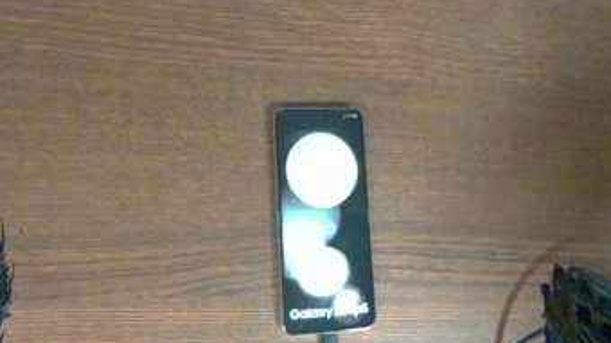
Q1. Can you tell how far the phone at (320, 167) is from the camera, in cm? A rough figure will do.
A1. The phone at (320, 167) sits 45 centimetres from the camera.

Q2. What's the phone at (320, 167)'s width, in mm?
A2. For the phone at (320, 167), the width is 69 millimetres.

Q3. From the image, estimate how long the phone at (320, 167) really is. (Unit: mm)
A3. Physically, the phone at (320, 167) is about 165 millimetres in length.

